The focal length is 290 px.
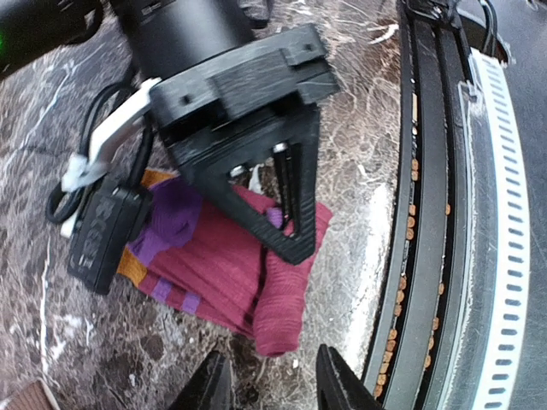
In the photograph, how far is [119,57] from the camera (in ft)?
0.81

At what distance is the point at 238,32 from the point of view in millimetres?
101

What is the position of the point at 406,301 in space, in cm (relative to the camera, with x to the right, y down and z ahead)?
(8.8, 6.0, 16.5)

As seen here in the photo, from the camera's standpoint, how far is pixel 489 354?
142 mm

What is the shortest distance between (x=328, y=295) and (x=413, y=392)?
0.290 feet

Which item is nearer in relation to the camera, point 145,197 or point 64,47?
point 145,197

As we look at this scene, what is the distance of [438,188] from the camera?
187 mm

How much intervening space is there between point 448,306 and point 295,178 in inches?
5.30

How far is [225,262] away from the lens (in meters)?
0.16

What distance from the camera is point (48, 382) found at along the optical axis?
0.15m

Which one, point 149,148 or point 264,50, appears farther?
point 149,148

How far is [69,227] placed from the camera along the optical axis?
3.96 inches

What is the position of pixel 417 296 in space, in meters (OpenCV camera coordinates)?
(0.096, 0.058, 0.164)

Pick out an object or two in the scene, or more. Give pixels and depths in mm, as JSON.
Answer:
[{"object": "white perforated strip", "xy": [504, 213], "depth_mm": 174}, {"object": "magenta-pink sock", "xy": [222, 256], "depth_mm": 164}]

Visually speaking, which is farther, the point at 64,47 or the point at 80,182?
the point at 64,47

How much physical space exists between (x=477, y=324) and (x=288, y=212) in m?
0.15

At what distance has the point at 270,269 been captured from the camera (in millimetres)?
154

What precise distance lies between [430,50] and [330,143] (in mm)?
167
